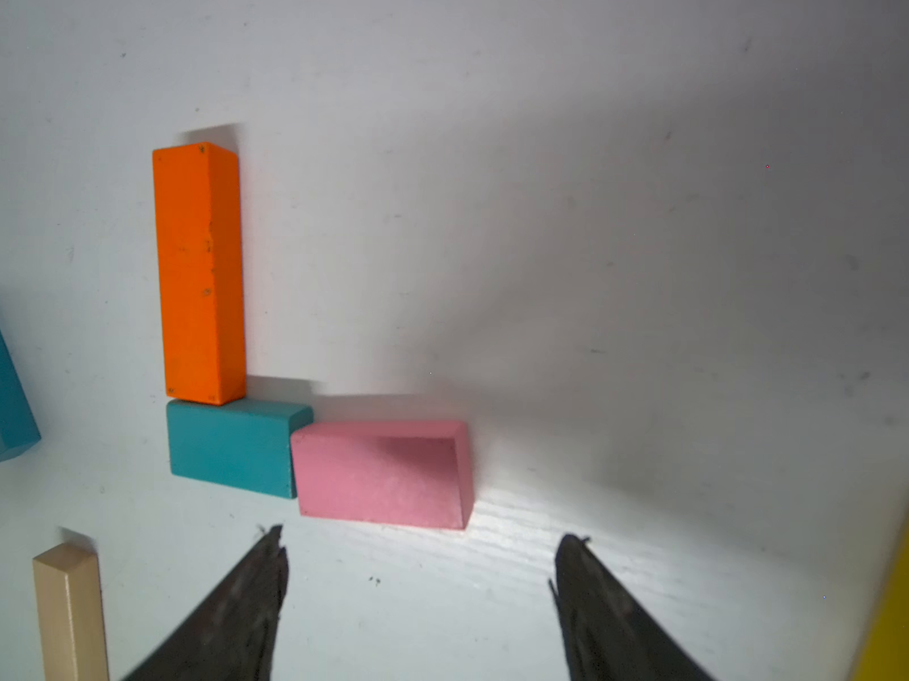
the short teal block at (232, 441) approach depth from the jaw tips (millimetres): 47
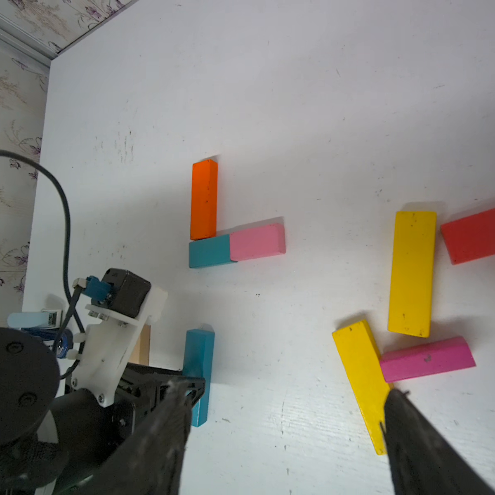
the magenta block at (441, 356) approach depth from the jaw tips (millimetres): 77
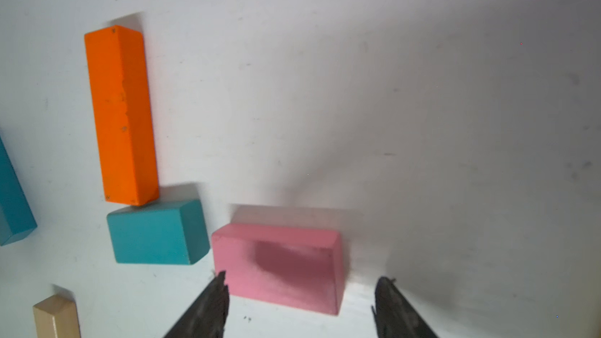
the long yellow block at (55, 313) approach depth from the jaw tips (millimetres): 48
